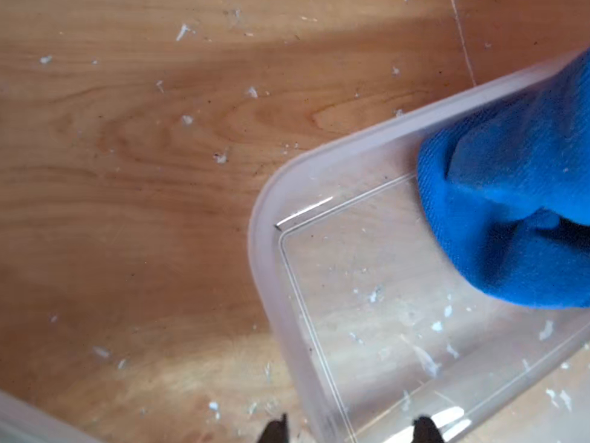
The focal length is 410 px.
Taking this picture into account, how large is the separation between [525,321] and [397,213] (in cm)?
8.2

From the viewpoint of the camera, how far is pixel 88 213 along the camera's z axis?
0.148 m

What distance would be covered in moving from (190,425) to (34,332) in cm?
5.9

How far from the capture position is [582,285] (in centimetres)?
14.8

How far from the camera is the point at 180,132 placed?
156mm

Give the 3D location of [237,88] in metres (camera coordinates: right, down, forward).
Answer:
(-0.021, -0.049, 0.161)

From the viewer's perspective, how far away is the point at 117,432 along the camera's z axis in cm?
14.7

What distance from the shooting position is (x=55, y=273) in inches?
5.73

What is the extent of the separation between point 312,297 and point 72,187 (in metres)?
0.092

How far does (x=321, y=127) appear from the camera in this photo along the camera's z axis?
0.168 m

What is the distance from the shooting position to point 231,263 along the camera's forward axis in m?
0.157

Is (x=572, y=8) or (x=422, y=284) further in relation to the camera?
(x=572, y=8)

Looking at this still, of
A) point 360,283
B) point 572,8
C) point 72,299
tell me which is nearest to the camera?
point 72,299

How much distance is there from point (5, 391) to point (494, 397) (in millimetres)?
186

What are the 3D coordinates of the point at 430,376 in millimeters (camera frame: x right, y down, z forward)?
(60, 63, 172)

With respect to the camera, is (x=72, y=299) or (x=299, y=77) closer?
(x=72, y=299)

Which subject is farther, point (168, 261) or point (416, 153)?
point (416, 153)

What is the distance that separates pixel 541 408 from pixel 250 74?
0.194m

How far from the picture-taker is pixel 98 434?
145 millimetres

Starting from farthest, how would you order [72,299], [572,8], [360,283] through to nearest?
1. [572,8]
2. [360,283]
3. [72,299]

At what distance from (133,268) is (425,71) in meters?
0.144

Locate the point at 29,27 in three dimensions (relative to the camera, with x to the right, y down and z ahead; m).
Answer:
(-0.088, -0.062, 0.148)

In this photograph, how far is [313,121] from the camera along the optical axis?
16.7 centimetres
